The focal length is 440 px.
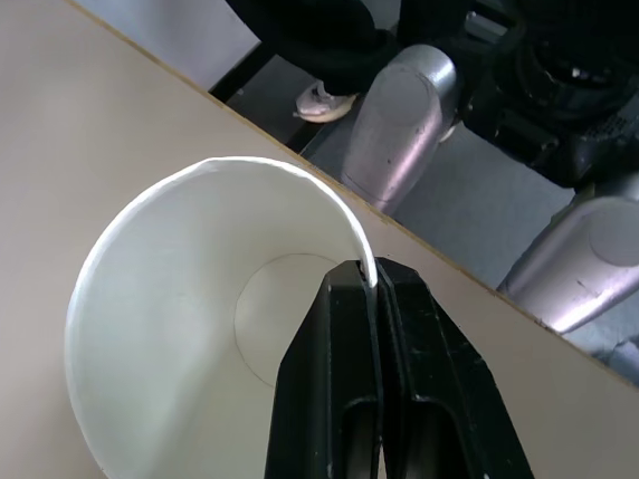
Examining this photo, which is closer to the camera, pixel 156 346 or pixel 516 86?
pixel 156 346

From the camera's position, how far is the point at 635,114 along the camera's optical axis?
319 millimetres

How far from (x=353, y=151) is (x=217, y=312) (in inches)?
14.26

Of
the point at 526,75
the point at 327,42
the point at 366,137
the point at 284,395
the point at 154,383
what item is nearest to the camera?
the point at 284,395

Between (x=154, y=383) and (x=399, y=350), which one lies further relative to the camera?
(x=154, y=383)

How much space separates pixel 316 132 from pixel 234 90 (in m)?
0.228

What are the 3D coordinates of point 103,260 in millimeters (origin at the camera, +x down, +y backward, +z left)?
(5, -99, 49)

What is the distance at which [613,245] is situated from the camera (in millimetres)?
350

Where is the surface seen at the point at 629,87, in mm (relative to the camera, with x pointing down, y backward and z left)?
(-103, -295, -209)

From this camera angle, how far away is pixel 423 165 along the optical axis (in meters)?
0.463

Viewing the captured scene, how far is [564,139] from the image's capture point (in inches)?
13.04

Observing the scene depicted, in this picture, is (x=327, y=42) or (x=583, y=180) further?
(x=327, y=42)

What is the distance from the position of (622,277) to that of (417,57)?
25.3 centimetres

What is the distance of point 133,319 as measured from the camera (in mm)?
111

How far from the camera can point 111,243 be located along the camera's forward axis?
0.325 ft

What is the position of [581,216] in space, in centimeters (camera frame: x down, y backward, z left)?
(-1.9, -35.4, -21.2)

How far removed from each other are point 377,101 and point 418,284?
0.381m

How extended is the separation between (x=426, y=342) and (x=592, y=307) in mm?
397

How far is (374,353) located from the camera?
0.065 metres

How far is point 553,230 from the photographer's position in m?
0.375

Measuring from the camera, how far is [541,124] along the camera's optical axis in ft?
1.097

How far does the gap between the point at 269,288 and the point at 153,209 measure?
2.45 inches

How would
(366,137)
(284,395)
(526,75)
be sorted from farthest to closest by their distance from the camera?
(366,137)
(526,75)
(284,395)
